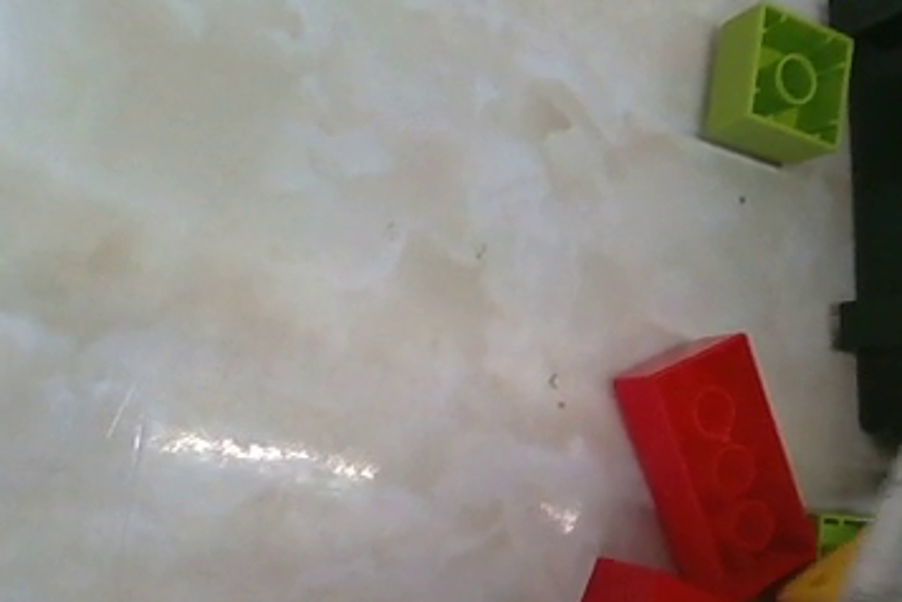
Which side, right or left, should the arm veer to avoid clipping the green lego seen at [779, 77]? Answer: left
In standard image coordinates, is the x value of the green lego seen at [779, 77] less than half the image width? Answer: no
